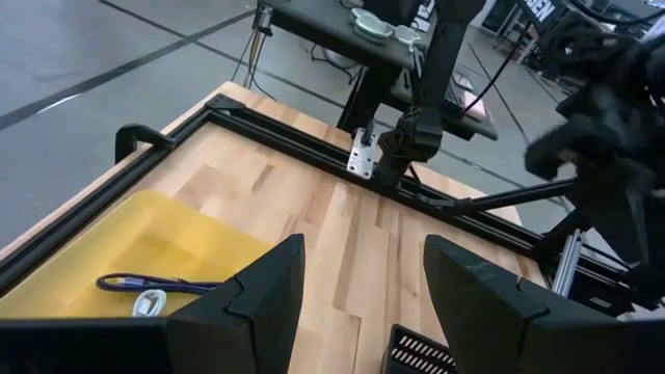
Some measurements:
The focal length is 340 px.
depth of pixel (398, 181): 0.66 m
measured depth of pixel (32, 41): 2.02 m
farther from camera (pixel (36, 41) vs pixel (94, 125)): pixel (36, 41)
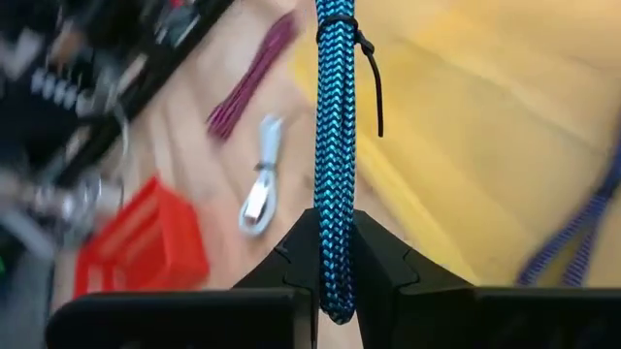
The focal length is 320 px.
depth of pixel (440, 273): 0.06 m
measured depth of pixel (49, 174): 0.55 m
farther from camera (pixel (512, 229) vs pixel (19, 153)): pixel (19, 153)
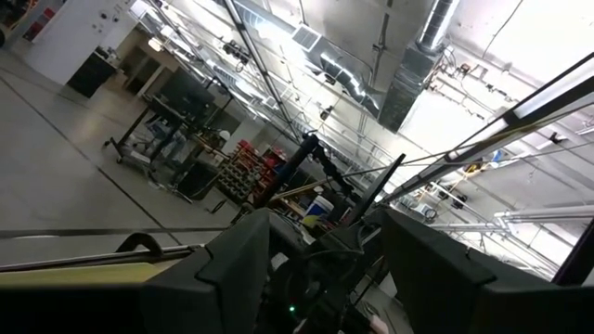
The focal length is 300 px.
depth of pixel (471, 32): 2.42 m
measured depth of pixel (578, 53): 2.04 m
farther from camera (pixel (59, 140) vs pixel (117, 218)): pixel (59, 140)
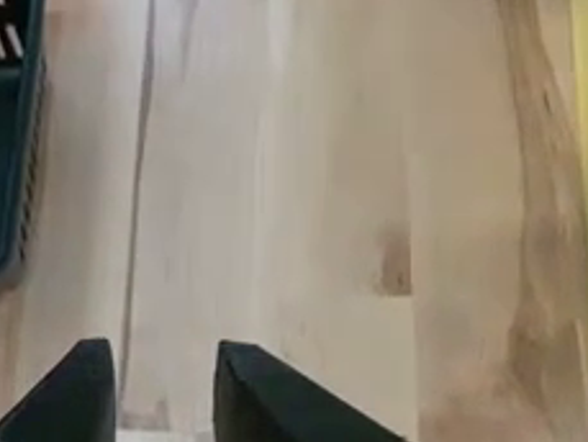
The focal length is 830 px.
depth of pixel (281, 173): 0.28 m
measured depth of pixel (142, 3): 0.31 m
